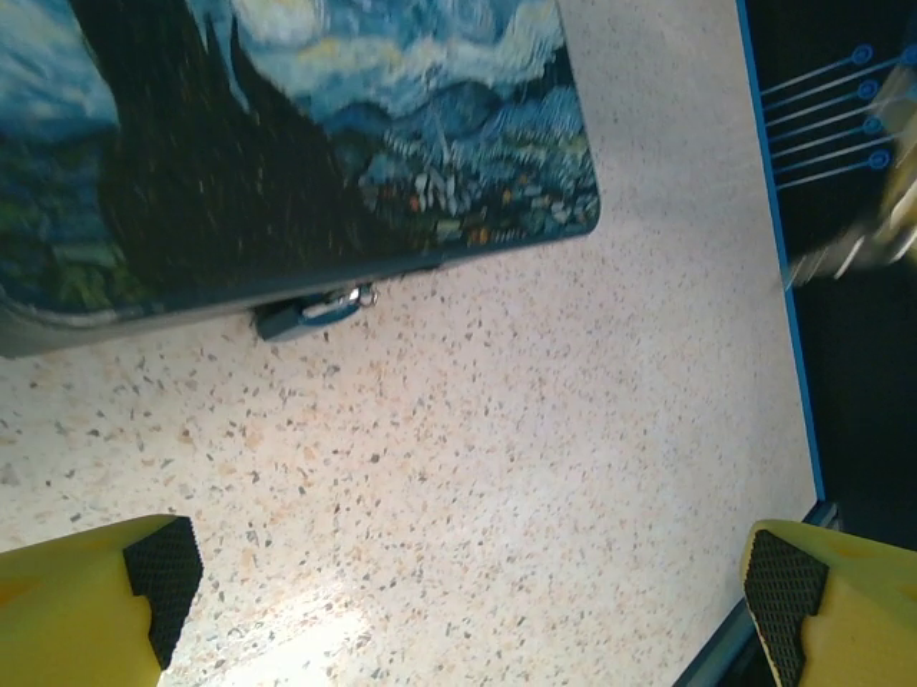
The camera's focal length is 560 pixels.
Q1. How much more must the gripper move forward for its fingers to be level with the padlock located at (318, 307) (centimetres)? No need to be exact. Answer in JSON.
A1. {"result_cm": 8}

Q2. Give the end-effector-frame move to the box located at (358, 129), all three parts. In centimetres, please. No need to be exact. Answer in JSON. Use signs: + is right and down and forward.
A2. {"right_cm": -2, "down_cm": -6, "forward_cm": 6}

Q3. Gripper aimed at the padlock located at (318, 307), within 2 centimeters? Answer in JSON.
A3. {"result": false}

